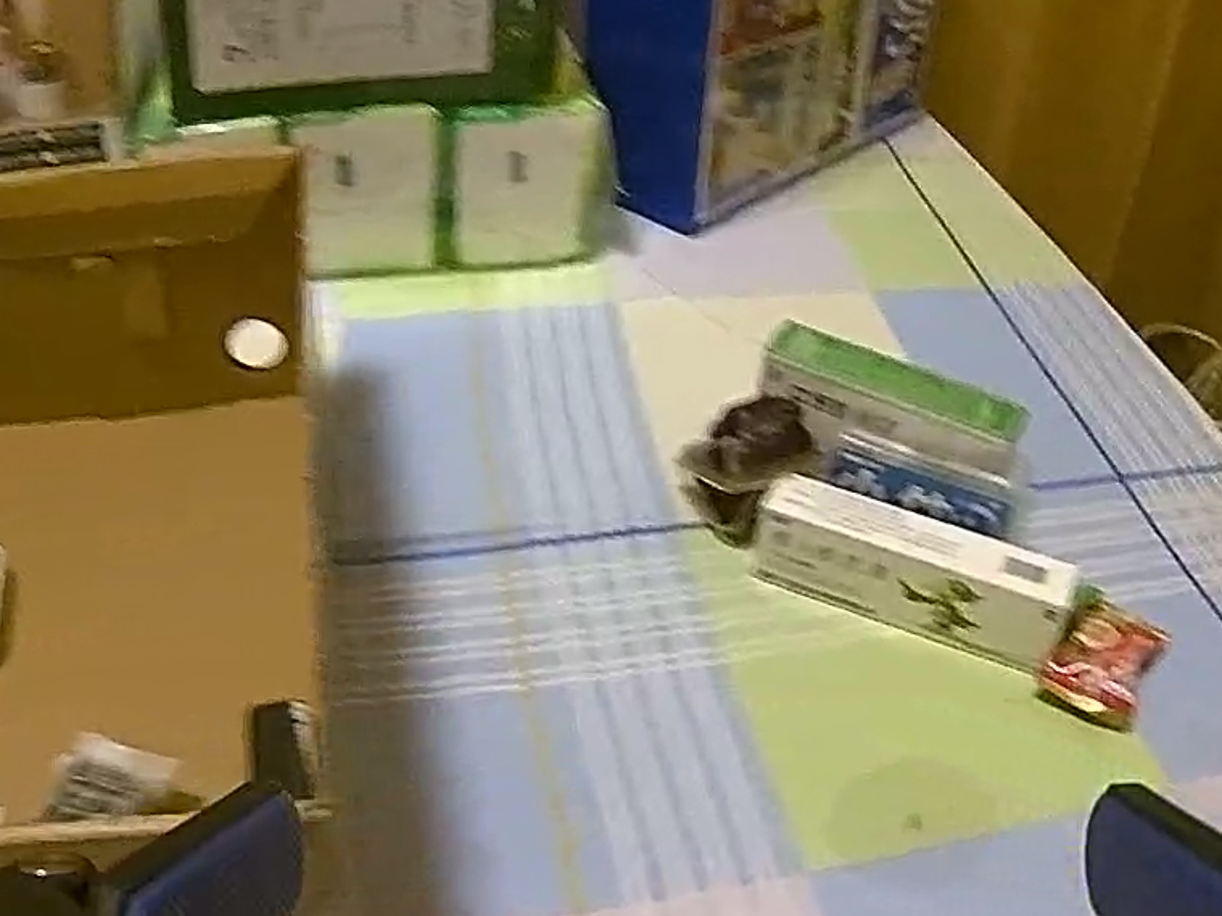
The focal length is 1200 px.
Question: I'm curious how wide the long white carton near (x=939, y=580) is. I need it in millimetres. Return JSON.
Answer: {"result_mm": 45}

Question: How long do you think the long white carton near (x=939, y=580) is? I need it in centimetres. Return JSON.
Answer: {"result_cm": 12.7}

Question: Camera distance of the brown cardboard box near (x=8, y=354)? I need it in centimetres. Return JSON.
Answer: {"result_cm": 48.6}

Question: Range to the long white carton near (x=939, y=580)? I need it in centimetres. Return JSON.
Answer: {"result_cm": 45.9}

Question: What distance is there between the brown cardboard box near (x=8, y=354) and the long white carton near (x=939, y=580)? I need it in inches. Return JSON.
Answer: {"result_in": 16.7}

